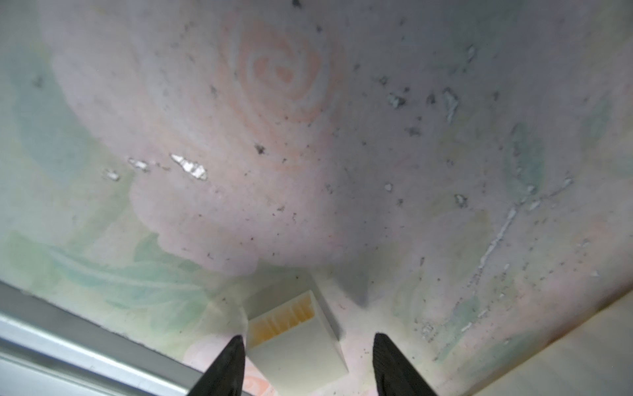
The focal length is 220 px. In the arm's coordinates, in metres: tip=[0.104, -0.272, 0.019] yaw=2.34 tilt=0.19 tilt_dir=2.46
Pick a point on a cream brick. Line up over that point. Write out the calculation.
Cream brick: pixel (294, 346)
Where the gripper would land: (307, 341)
Offset right in the picture ≈ -0.006 m
Offset up in the picture ≈ 0.004 m
Picture right, in the arm's axes = (cos(yaw), sin(yaw)) = (cos(2.34), sin(2.34)) = (-0.696, 0.718)
Picture up, in the arm's axes = (-sin(yaw), cos(yaw)) = (-0.718, -0.696)
Move = offset right · picture right + offset up · picture up = -0.006 · (-0.696, 0.718) + 0.004 · (-0.718, -0.696) = (0.001, -0.007) m
Goal = tip + move = (0.104, -0.272) + (0.001, -0.007) = (0.105, -0.279) m
Length of the move = √(0.001² + (-0.007)²) = 0.007 m
Lined up to begin with (within 0.02 m)? 0.007 < 0.02, so yes
